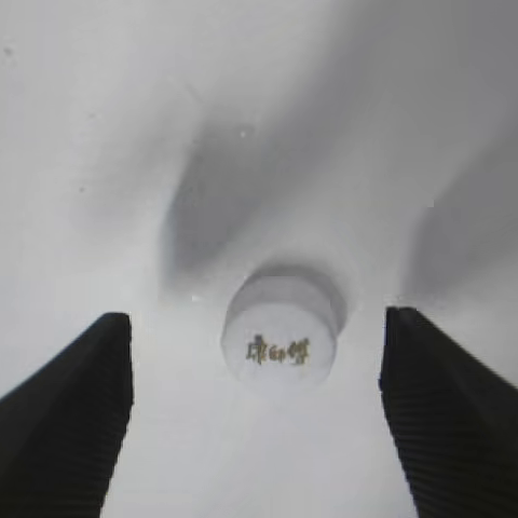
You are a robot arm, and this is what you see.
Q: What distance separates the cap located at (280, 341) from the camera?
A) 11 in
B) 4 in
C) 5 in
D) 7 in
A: C)
